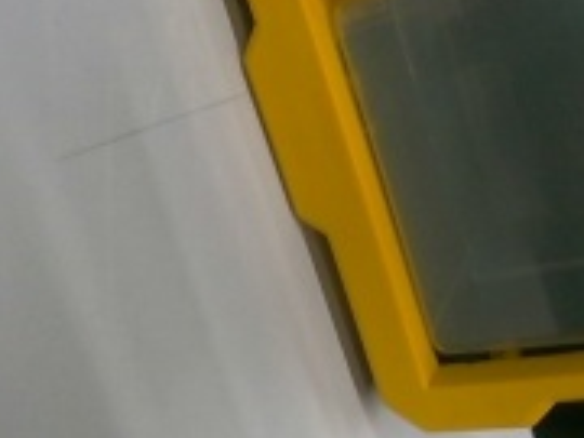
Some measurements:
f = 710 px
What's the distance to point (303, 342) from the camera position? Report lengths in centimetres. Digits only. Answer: 20.6
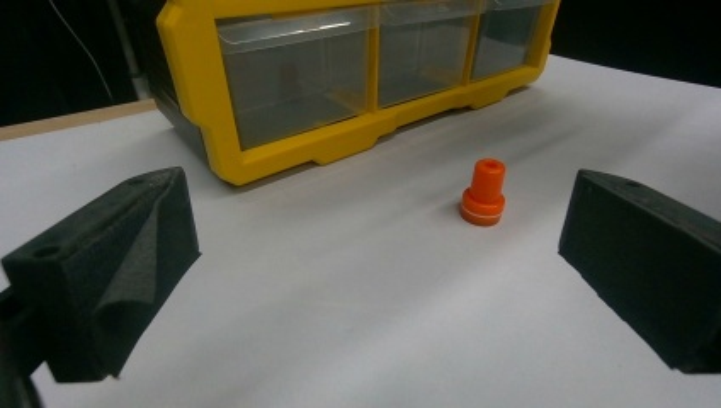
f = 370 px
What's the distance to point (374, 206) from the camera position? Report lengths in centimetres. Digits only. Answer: 24.7
